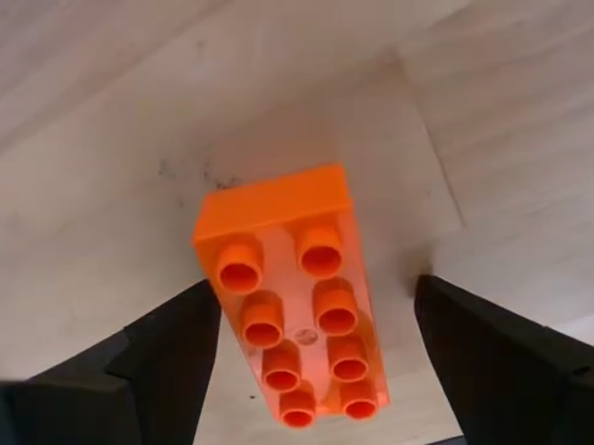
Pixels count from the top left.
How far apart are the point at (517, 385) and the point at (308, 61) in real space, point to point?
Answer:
About 7 cm.
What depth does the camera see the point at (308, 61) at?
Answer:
About 8 cm.
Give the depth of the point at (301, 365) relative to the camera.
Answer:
About 10 cm.
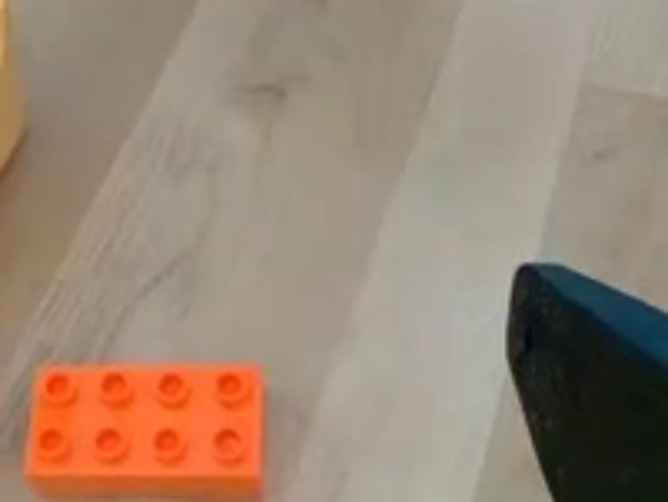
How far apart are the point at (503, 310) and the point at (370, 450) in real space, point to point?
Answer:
About 6 cm.
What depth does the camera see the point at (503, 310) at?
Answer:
About 33 cm.
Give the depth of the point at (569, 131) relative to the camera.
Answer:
About 36 cm.
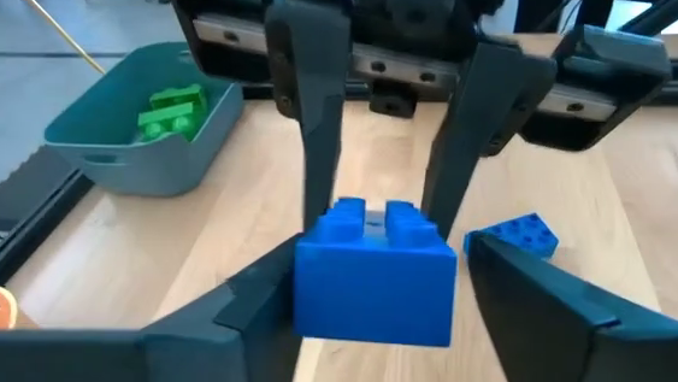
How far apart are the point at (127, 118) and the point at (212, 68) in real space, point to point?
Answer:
About 35 cm.
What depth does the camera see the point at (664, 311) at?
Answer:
About 26 cm.
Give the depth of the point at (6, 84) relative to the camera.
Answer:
About 258 cm.
